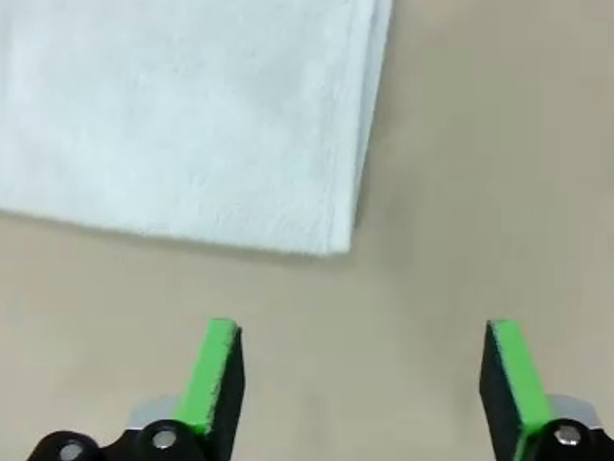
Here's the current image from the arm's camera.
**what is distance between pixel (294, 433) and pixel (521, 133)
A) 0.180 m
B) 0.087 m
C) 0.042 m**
A)

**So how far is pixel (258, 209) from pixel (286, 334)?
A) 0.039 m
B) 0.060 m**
B)

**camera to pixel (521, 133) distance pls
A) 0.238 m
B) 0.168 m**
A)

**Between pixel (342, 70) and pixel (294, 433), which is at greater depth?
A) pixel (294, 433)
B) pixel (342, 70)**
A)

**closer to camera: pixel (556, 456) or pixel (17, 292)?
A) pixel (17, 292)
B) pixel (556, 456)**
B)

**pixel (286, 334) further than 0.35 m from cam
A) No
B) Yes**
A)

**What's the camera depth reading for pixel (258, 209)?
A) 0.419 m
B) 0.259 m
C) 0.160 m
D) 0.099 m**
B)

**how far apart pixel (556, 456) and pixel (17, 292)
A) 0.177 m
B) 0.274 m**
B)

